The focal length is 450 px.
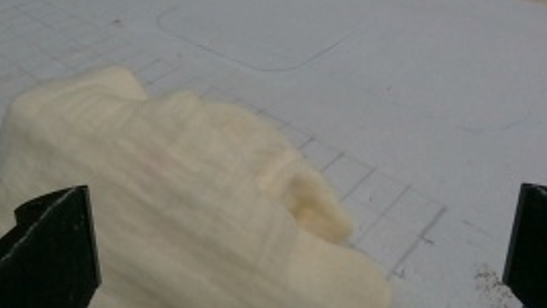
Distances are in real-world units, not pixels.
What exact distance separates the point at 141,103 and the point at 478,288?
147 mm

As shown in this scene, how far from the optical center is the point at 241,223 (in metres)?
0.139

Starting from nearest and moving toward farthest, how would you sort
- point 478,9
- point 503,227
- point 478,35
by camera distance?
point 503,227
point 478,35
point 478,9

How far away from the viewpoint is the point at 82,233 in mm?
84

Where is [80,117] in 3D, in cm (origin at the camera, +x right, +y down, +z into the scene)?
(-6.3, -1.2, 14.3)

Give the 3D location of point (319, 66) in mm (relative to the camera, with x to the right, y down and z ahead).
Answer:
(31, -59, 307)

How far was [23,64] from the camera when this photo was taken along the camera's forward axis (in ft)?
1.033

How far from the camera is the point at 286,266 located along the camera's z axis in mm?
141

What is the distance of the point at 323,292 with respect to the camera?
0.144 m

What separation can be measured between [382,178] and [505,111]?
3.86 inches

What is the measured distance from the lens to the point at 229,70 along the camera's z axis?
304mm

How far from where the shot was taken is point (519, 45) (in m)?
0.327

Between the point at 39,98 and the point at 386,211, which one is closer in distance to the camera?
the point at 39,98

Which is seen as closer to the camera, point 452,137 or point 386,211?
point 386,211

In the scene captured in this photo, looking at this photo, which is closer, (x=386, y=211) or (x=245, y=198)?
(x=245, y=198)

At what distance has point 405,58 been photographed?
314 mm

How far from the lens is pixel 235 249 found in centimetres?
13.6

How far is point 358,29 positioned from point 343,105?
0.337 ft

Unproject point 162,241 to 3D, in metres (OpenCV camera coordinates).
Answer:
(-0.034, 0.027, 0.134)

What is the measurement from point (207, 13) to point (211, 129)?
0.248 meters

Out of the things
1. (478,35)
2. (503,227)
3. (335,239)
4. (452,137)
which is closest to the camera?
(335,239)

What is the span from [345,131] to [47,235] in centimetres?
19.8

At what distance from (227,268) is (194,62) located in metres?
0.209
